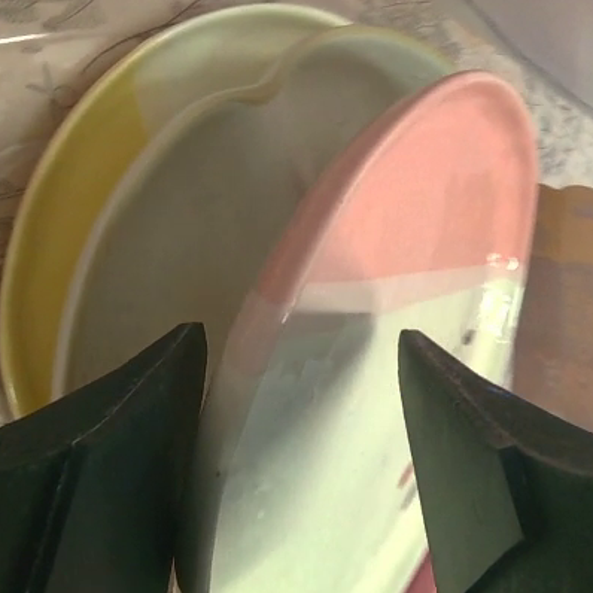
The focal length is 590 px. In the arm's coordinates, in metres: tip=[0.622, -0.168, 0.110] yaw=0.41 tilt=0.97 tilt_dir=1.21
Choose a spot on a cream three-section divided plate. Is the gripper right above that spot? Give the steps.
Cream three-section divided plate: pixel (222, 49)
Where the gripper would land: (300, 341)
Offset right in the image ~ 0.027 m, ignoring height (the point only appears left of the landing spot because of the viewpoint)
Offset up in the image ~ 0.078 m
Image right, in the arm's axes = (cos(yaw), sin(yaw)) = (cos(0.41), sin(0.41)) = (0.917, 0.399)
Image up, in the arm's axes = (-sin(yaw), cos(yaw)) = (-0.399, 0.917)
Move = offset right * image right + offset up * image up = 0.027 * (0.917, 0.399) + 0.078 * (-0.399, 0.917) = (-0.006, 0.082) m
Target = tip + move = (0.622, -0.168) + (-0.006, 0.082) = (0.616, -0.086) m
Distance to move = sqrt((-0.006)**2 + 0.082**2) = 0.082 m
Lined up (within 0.02 m)? 0.082 >= 0.02, so no
